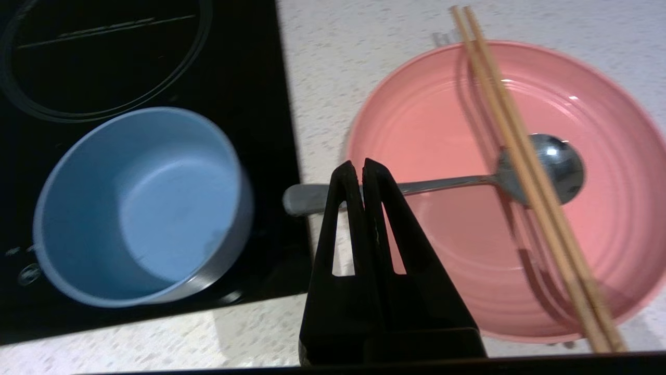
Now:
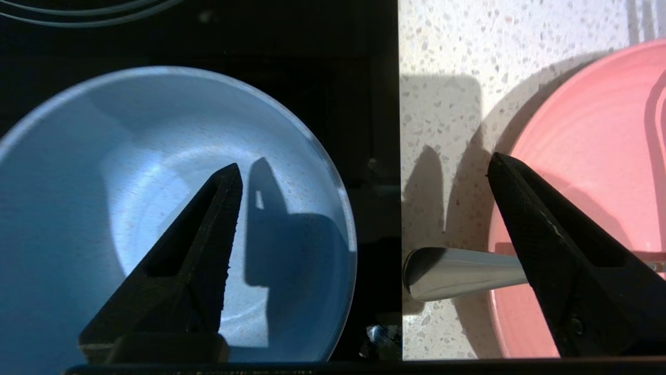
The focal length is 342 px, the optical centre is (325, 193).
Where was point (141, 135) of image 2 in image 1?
[135, 160]
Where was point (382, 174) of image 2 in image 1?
[287, 163]
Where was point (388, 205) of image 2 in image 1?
[293, 181]
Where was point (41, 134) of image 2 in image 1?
[80, 155]
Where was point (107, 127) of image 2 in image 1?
[115, 154]
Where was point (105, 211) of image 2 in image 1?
[116, 210]
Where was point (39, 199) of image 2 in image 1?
[78, 195]
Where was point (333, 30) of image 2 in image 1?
[249, 89]
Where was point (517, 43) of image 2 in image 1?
[365, 73]
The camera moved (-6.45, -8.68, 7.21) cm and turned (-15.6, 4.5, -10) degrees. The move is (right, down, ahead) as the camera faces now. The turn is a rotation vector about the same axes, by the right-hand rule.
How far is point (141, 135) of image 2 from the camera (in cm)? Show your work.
Match in image 1: (135, 160)
Lens distortion: small
Without the rotation = (135, 160) rotated by (15.6, -4.5, 10) degrees = (99, 16)
Shift in y = 16 − 135 = -119 px
Pixels from centre = 16 − 193 = -177 px
Depth = (focal length × move down − pixels from centre × move ahead) / shift = (342 × (-8.68) − (-177) × 7.21) / (-119) = (-2968.56 − (-1276.17)) / (-119) = -1692.39 / (-119) = 14.2 cm
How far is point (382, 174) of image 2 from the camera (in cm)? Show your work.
Match in image 1: (287, 163)
Lens distortion: small
Without the rotation = (287, 163) rotated by (15.6, -4.5, 10) degrees = (271, 54)
Shift in y = 54 − 174 = -120 px
Pixels from centre = 54 − 193 = -139 px
Depth = (focal length × move down − pixels from centre × move ahead) / shift = (342 × (-8.68) − (-139) × 7.21) / (-120) = (-2968.56 − (-1002.19)) / (-120) = -1966.37 / (-120) = 16.4 cm
